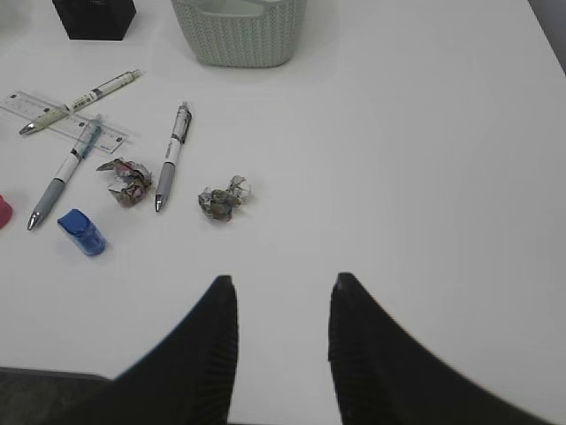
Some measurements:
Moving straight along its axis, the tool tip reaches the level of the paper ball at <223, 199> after 25.5 centimeters.
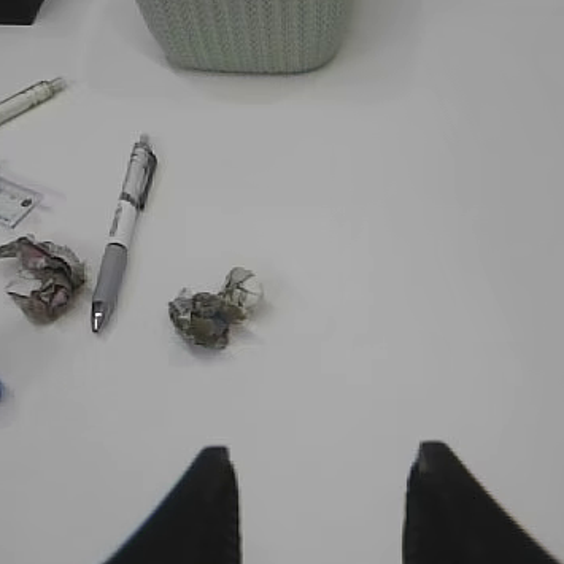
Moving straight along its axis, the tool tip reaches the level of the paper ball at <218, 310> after 25.7 centimeters.
